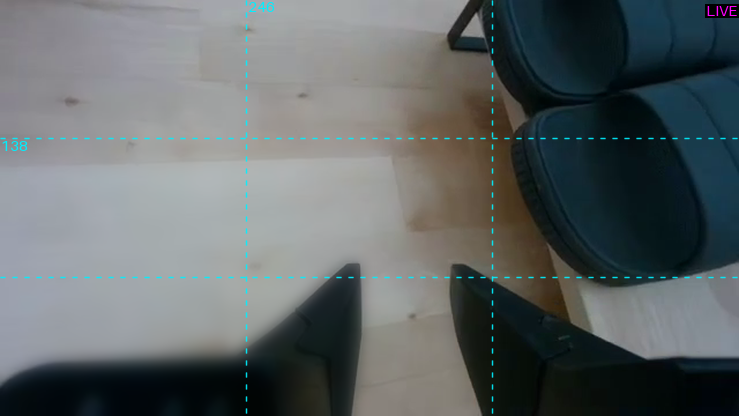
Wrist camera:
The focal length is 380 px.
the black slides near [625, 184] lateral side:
Right
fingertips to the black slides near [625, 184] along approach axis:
7.1 cm
